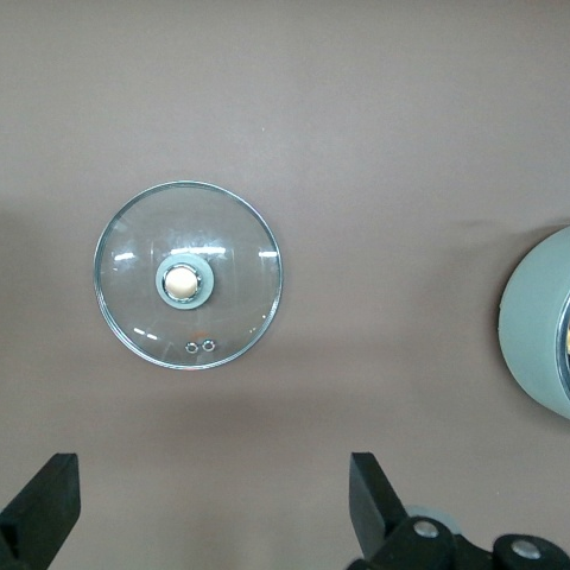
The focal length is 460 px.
Q: Does hugging the right side of the frame give less or more clearance from the lid than hugging the left side?
A: more
Q: A vertical line starts at the photo's centre and slides sideways. To cross the pot near (538, 334) before reaching a side edge, which way should it slide, left or right?
A: right
Q: Which side edge of the image is the pot near (538, 334) not close to, left or right?
A: left
